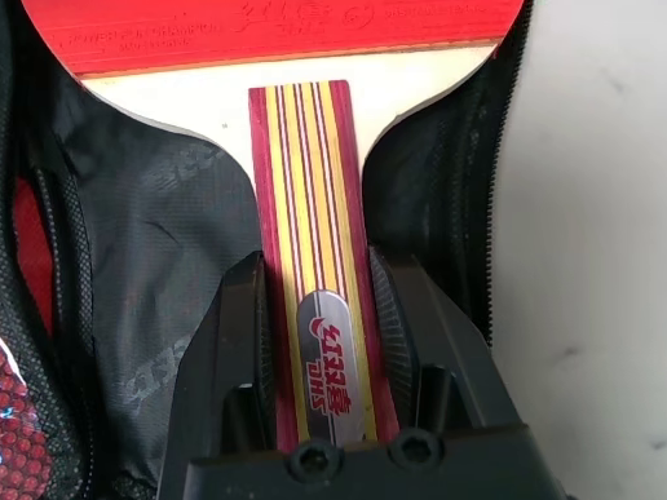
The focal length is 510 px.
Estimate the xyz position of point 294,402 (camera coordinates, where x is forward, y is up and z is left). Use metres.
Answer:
(0.119, -0.035, 0.009)

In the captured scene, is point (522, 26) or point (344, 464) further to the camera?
point (522, 26)

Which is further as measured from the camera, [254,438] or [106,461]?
[106,461]

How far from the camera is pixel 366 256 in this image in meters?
0.125

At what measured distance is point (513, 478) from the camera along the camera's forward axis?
2.48 inches

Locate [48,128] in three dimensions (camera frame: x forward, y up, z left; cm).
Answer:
(15.3, 3.8, 8.9)

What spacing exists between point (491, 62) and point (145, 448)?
0.152 metres

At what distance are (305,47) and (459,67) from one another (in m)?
0.042

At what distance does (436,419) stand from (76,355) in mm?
109

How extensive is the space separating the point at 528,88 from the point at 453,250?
0.054 meters

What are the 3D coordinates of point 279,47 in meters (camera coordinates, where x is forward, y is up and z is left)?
(0.134, 0.054, 0.014)

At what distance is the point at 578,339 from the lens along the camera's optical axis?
14.2cm

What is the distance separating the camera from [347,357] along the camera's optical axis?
0.121 m

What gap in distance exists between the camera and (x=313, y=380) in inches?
4.71

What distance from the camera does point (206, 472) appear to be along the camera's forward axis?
0.065m

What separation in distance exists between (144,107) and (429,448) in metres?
0.108

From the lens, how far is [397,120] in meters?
0.139

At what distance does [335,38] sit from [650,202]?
0.325 feet

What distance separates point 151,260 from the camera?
0.494ft

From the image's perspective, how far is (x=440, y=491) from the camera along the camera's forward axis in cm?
6.2

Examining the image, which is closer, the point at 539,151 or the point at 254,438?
the point at 254,438
